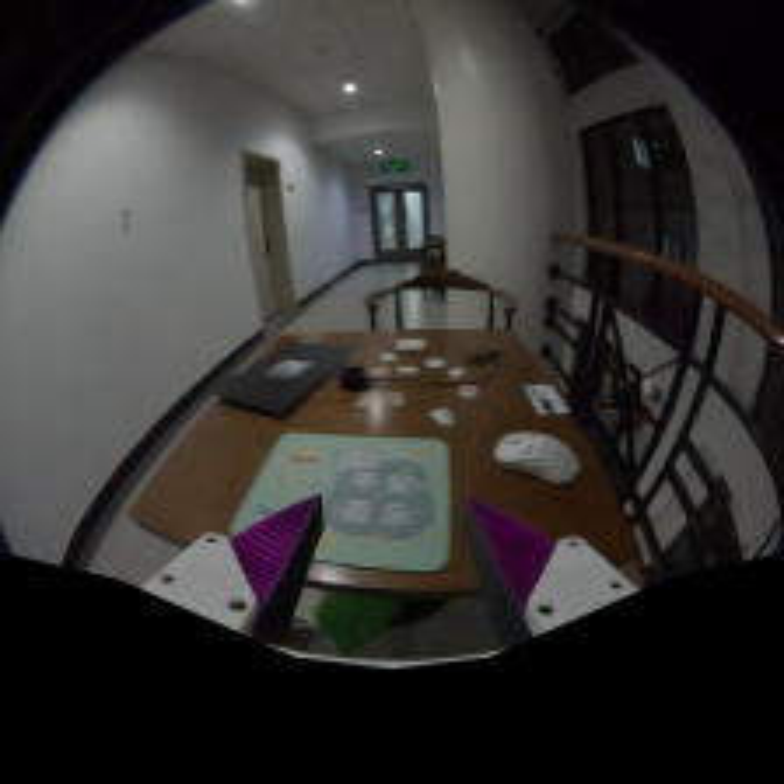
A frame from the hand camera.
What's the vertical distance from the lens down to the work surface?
about 0.300 m

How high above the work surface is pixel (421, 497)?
about 0.000 m

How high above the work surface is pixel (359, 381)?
about 0.018 m

